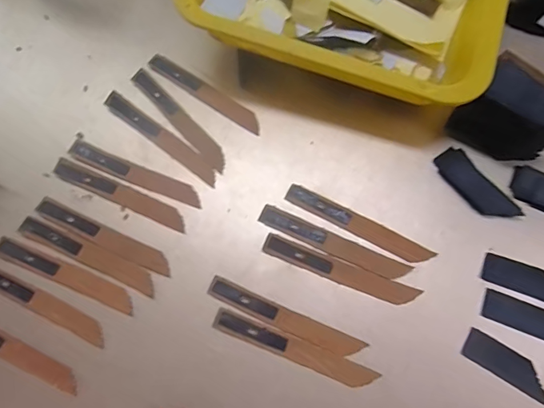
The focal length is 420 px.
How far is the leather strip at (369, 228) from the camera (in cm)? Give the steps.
Edges: (288, 189), (427, 259)
Real span ≈ 12.6 cm
Span in pixels = √((427 − 288)² + (259 − 189)²) = 156 px
Distance = focal length × real span ÷ span in pixels = 420 × 12.6 ÷ 156 = 33.9 cm
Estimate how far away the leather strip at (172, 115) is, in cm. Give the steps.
Edges: (135, 74), (224, 165)
Real span ≈ 11.3 cm
Span in pixels = √((224 − 135)² + (165 − 74)²) = 127 px
Distance = focal length × real span ÷ span in pixels = 420 × 11.3 ÷ 127 = 37.4 cm
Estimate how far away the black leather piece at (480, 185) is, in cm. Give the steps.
Edges: (444, 151), (511, 217)
Real span ≈ 7.8 cm
Span in pixels = √((511 − 444)² + (217 − 151)²) = 94 px
Distance = focal length × real span ÷ span in pixels = 420 × 7.8 ÷ 94 = 34.9 cm
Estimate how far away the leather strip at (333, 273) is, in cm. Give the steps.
Edges: (264, 242), (413, 300)
Real span ≈ 12.6 cm
Span in pixels = √((413 − 264)² + (300 − 242)²) = 160 px
Distance = focal length × real span ÷ span in pixels = 420 × 12.6 ÷ 160 = 33.1 cm
